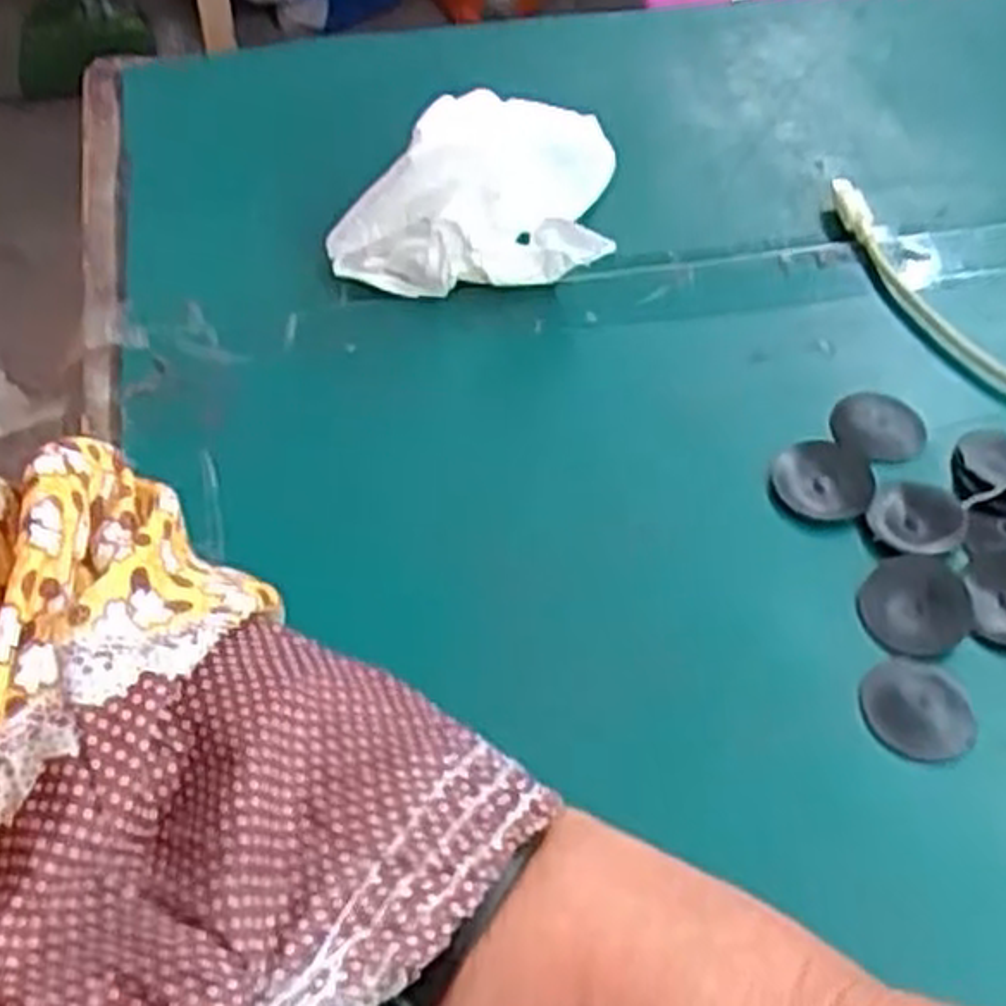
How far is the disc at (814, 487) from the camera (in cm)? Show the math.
Edges: (767, 481), (875, 481)
True size ≈ 3.1 cm
Apparent size = 875 − 767 = 108 px
Focal length ≈ 1260 px
Depth = focal length × true size ÷ apparent size = 1260 × 3.1 ÷ 108 = 36.2 cm
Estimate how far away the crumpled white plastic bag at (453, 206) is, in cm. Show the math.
Edges: (324, 242), (614, 242)
True size ≈ 9.7 cm
Apparent size = 614 − 324 = 290 px
Depth = focal length × true size ÷ apparent size = 1260 × 9.7 ÷ 290 = 42.1 cm
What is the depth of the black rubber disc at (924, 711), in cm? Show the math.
Edges: (859, 711), (973, 711)
True size ≈ 2.9 cm
Apparent size = 973 − 859 = 114 px
Depth = focal length × true size ÷ apparent size = 1260 × 2.9 ÷ 114 = 32.1 cm
